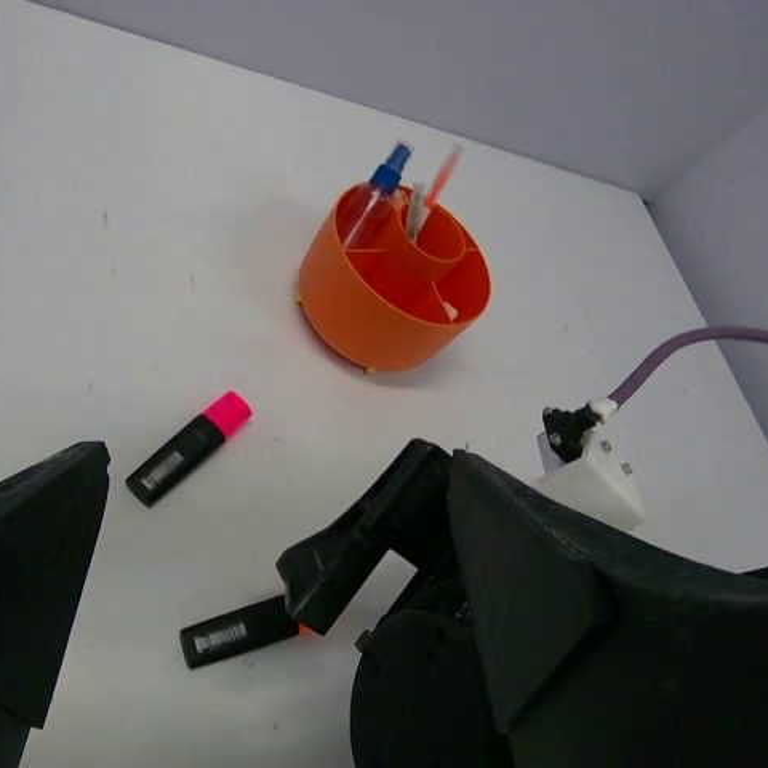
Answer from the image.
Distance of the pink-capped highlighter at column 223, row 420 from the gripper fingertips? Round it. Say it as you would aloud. Thirty centimetres.
